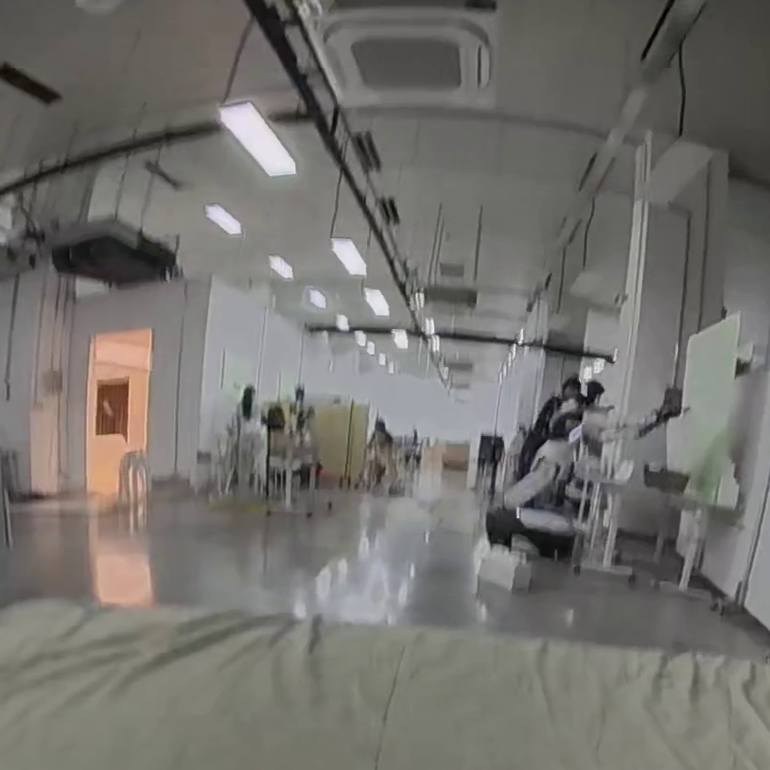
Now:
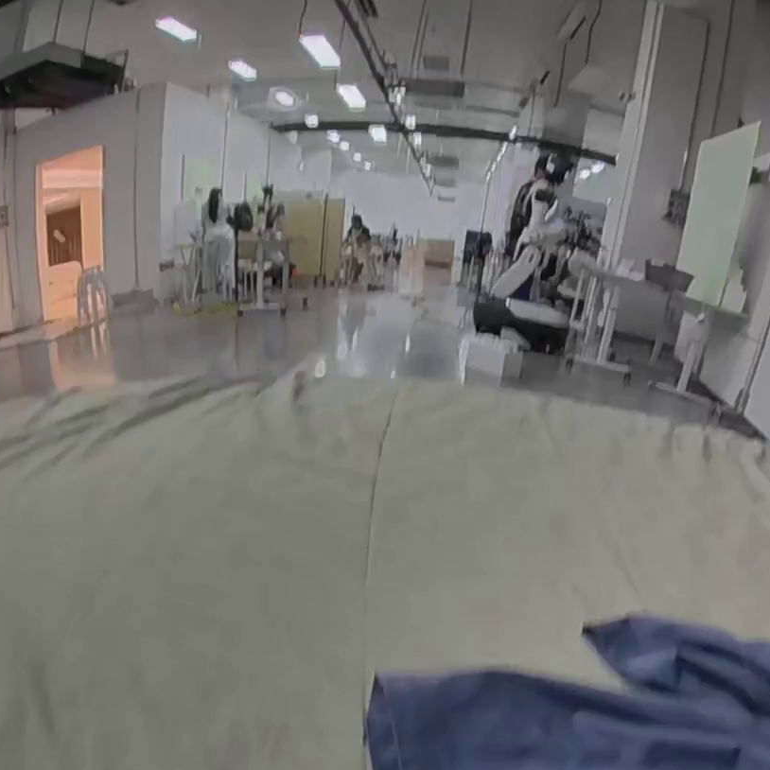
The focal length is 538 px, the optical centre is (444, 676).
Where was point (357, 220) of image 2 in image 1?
[380, 425]
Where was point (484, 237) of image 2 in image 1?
[497, 442]
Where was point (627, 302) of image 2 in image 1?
[630, 503]
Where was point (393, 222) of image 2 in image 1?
[414, 424]
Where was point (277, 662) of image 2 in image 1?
out of view
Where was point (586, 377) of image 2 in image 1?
[593, 583]
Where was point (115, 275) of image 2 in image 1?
[156, 458]
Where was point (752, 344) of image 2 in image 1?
[747, 535]
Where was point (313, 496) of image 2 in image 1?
[321, 769]
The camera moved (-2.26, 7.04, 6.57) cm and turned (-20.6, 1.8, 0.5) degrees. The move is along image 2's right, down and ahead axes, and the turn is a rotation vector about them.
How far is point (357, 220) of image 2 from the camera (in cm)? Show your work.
Match in image 1: (380, 425)
Lens distortion: too large to triangulate
Depth ~ 485.6 cm
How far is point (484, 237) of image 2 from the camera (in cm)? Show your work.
Match in image 1: (497, 442)
Lens distortion: too large to triangulate
Depth ~ 495.9 cm
